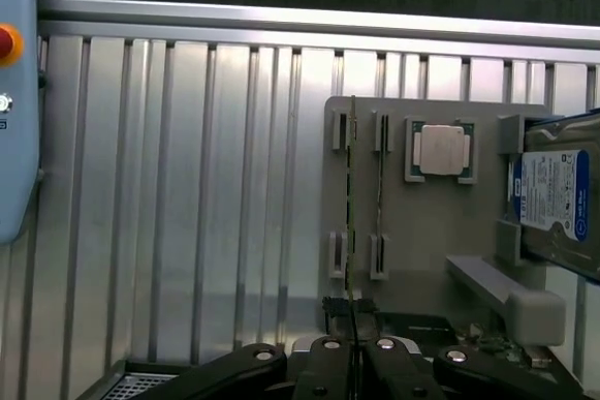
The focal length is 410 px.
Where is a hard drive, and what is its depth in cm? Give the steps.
Pixel: (586, 195)
Edge pixels: (585, 115), (585, 276)
Size in pixels = 276 - 115 = 161 px
Actual size ≈ 10.3 cm
Distance from the camera = focal length * actual size / size in pixels = 410 * 10.3 / 161 = 26.2 cm
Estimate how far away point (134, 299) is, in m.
0.376
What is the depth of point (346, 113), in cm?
35.3
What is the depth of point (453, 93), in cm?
38.0
